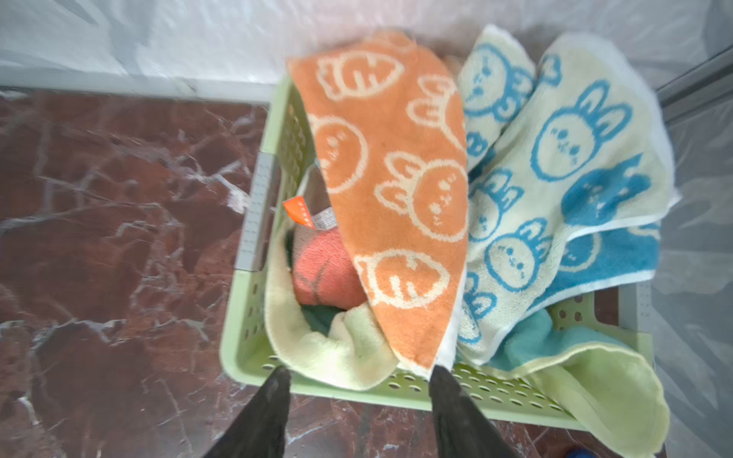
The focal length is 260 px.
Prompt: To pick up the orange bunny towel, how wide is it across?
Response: 8.8 cm.

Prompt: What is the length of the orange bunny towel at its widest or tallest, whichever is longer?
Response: 19.2 cm.

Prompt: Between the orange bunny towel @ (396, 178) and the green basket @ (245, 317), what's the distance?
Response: 13.2 cm.

